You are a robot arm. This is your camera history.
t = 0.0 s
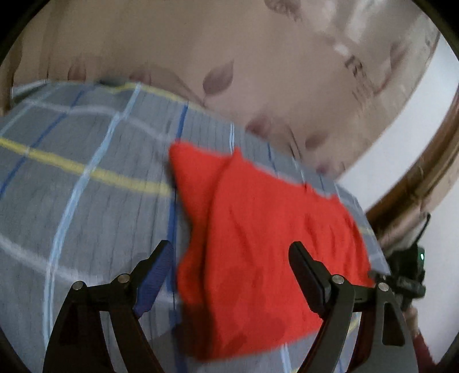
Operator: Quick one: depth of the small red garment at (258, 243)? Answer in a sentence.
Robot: The small red garment at (258, 243) sits about 7.0 inches away.
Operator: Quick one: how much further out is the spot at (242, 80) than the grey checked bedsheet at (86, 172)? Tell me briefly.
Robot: About 6.5 inches further away.
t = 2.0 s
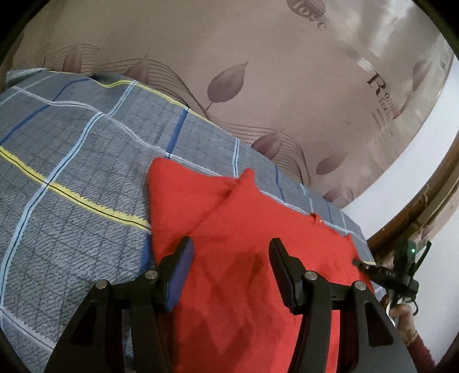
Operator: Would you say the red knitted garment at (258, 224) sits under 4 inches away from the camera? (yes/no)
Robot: No.
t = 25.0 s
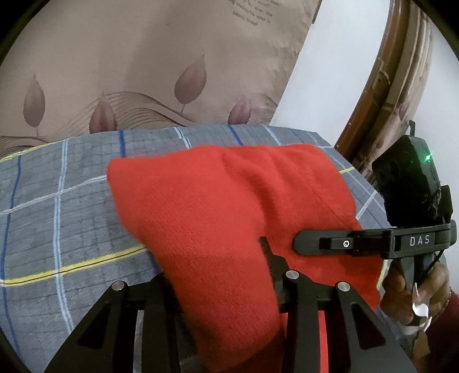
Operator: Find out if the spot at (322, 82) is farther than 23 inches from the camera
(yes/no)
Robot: No.
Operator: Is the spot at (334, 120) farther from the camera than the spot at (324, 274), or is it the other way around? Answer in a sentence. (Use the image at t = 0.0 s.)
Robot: It would be the spot at (334, 120).
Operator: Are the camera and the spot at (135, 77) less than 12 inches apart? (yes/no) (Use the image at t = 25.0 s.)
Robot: Yes.
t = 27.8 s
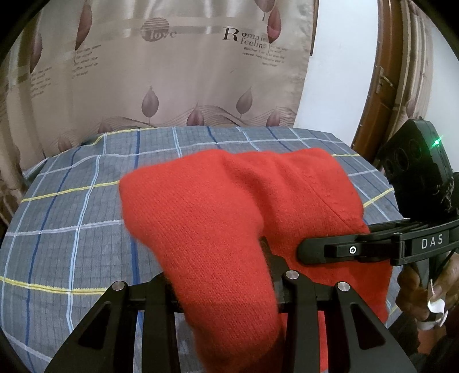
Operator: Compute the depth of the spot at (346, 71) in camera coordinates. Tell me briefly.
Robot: Estimated at 20.2 inches.
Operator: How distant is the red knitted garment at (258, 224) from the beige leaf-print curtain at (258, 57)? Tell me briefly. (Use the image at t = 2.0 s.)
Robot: Estimated: 10.2 inches.
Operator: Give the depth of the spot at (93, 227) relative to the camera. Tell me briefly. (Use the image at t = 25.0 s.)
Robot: 5.4 inches, roughly.
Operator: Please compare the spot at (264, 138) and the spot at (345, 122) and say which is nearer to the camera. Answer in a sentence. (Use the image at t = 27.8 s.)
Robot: The closer one is the spot at (264, 138).
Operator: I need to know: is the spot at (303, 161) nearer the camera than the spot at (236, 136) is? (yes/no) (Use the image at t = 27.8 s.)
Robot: Yes.
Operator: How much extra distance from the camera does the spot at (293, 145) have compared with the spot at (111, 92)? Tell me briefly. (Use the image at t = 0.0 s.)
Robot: 8.1 inches more distance.
